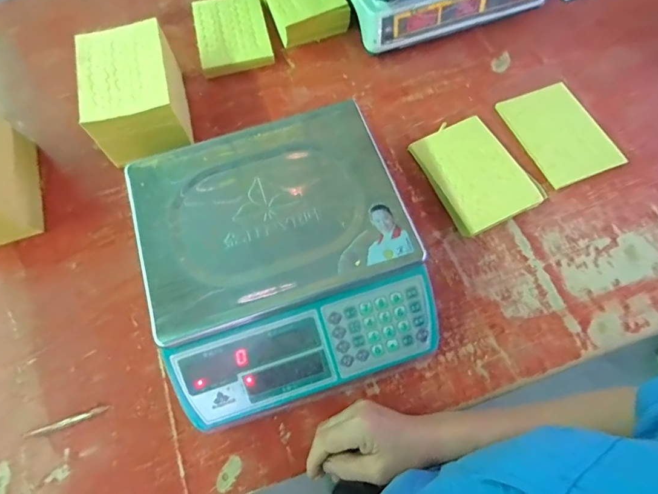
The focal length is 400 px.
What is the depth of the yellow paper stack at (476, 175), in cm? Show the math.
Endpoints: (443, 123), (503, 221)
True size ≈ 16.2 cm
Apparent size = sqrt((503 - 443)^2 + (221 - 123)^2) = 115 px
Depth = focal length * true size / apparent size = 400 * 16.2 / 115 = 56.3 cm
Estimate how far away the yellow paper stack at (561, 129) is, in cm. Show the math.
Endpoints: (495, 105), (627, 162)
True size ≈ 21.4 cm
Apparent size = sqrt((627 - 495)^2 + (162 - 105)^2) = 144 px
Depth = focal length * true size / apparent size = 400 * 21.4 / 144 = 59.4 cm
